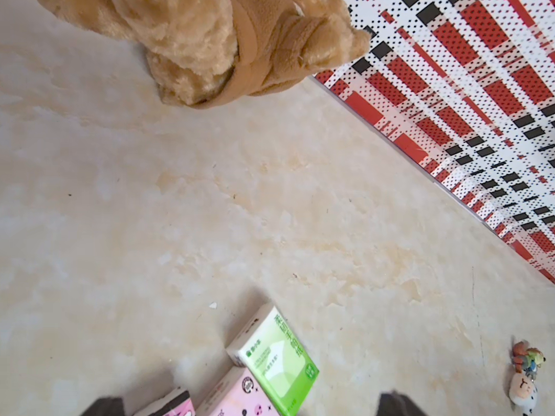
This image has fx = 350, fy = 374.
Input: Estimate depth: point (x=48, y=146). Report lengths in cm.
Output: 25.6 cm
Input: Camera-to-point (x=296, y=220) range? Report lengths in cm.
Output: 39.6 cm
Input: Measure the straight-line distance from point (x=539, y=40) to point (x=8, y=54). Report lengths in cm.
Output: 55.4 cm
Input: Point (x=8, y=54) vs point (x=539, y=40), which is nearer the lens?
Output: Point (x=8, y=54)
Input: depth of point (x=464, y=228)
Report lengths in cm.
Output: 63.9 cm
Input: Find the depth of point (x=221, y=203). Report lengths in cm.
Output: 33.9 cm
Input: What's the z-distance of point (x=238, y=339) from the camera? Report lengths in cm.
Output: 29.3 cm
